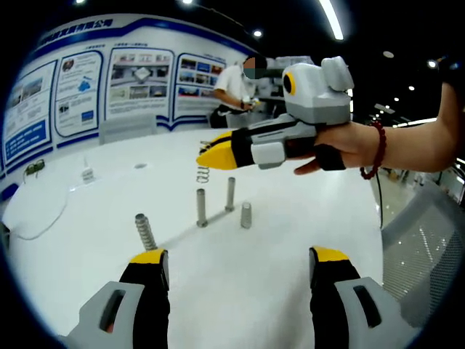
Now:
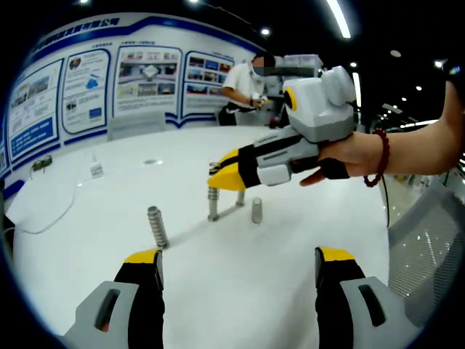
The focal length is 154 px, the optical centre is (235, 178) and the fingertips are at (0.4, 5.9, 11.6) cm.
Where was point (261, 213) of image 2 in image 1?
[251, 218]
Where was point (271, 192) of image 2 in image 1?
[261, 194]
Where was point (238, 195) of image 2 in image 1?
[227, 198]
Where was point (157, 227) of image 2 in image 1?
[145, 235]
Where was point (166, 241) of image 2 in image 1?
[155, 247]
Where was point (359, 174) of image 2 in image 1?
[355, 165]
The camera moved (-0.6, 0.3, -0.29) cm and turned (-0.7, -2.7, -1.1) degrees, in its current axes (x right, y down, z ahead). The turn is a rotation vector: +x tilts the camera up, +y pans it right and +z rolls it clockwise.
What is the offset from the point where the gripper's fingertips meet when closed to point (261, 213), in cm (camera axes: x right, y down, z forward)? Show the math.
Match in image 1: (251, 218)
Lens distortion: small
Corrected for the turn = (251, 218) rotated by (0.7, 2.7, 1.1) degrees = (258, 217)
Shift in y = 217 - 213 = 4 px, too small to triangulate
Depth ≈ 23.7 cm
Right of the camera ≈ 4.1 cm
Down from the camera ≈ 5.6 cm
From the fingertips = (right, down, depth) - fingertips = (4.1, 5.6, 23.7) - (0.4, 5.9, 11.6) = (3.7, -0.3, 12.1) cm
Would closing now pinch that exact spot? no
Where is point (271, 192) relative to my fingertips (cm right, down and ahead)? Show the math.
Match in image 1: (261, 194)
Lens distortion: small
Corrected for the turn = (261, 194) rotated by (0.7, 2.7, 1.1) degrees = (268, 193)
Shift in x = 268 - 271 = -3 px, too small to triangulate
Depth ≈ 31.5 cm
Right of the camera = (x - centre x) × depth / focal length = (271 - 235) × 31.5 / 154 = 7.4 cm
Down from the camera = (y - centre y) × depth / focal length = (192 - 178) × 31.5 / 154 = 2.9 cm
From the fingertips = (right, down, depth) - fingertips = (7.4, 2.9, 31.5) - (0.4, 5.9, 11.6) = (7.0, -3.0, 19.9) cm
Would closing now pinch that exact spot? no
